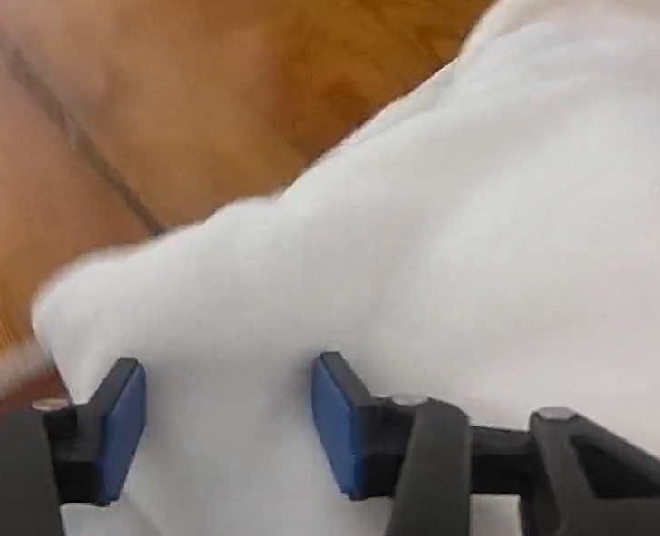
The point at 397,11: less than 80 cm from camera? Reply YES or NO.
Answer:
YES.
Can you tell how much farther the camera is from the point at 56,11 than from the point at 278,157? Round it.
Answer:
Approx. 5 cm.
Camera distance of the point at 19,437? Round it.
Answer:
Approx. 9 cm.
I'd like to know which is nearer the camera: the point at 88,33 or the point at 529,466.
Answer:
The point at 529,466.
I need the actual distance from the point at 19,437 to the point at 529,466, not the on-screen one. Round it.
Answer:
Approx. 8 cm.
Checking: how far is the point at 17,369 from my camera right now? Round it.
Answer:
Approx. 21 cm.
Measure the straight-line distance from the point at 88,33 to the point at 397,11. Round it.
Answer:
Approx. 17 cm.
